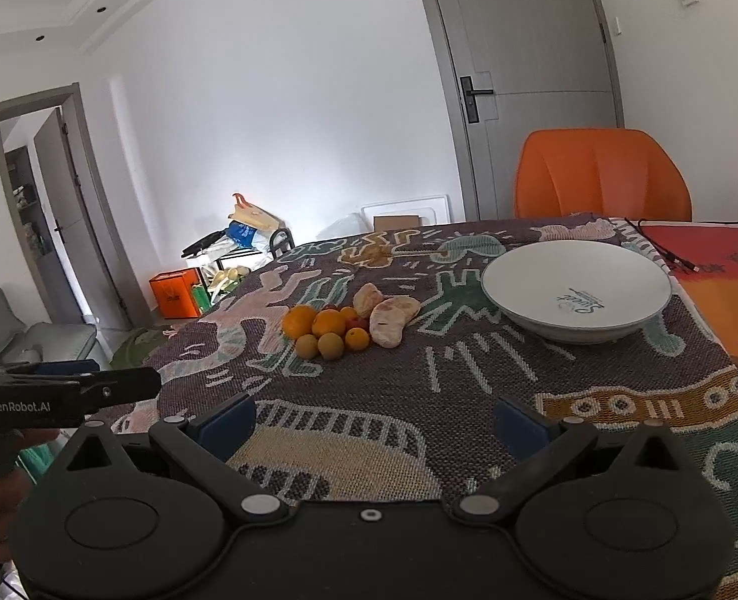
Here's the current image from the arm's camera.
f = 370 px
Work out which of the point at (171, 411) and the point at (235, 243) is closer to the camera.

The point at (171, 411)

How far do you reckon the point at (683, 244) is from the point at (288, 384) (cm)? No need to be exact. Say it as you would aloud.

Sixty-one centimetres

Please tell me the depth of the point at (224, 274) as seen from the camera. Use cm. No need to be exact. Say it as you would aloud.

Two hundred fourteen centimetres

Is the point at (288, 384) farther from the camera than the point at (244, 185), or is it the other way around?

The point at (244, 185)

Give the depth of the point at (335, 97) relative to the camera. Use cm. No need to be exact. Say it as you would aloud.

One hundred seventy-two centimetres

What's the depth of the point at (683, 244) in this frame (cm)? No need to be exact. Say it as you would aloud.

Forty-three centimetres

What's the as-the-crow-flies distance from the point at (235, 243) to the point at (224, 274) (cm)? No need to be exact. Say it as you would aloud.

Twenty-two centimetres

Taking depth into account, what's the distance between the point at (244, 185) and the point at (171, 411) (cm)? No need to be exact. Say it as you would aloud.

Two hundred two centimetres

